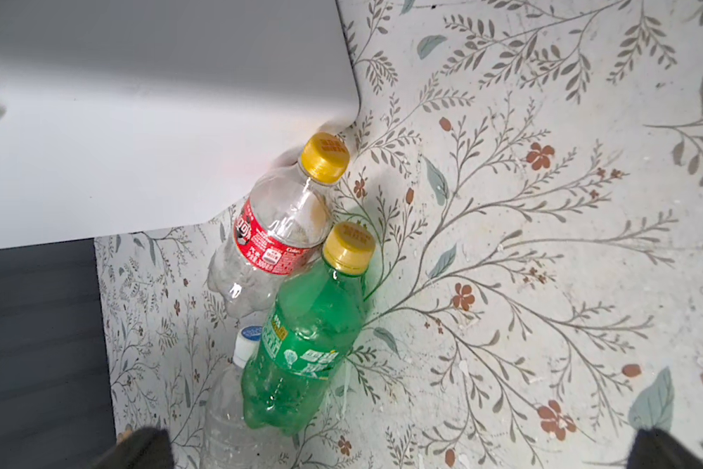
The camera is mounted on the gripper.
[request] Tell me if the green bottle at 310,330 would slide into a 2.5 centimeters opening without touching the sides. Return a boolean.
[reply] False
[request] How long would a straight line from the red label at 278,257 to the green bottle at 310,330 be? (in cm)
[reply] Approximately 5.7 centimeters.
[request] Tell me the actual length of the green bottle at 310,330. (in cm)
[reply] Approximately 14.8 centimeters.
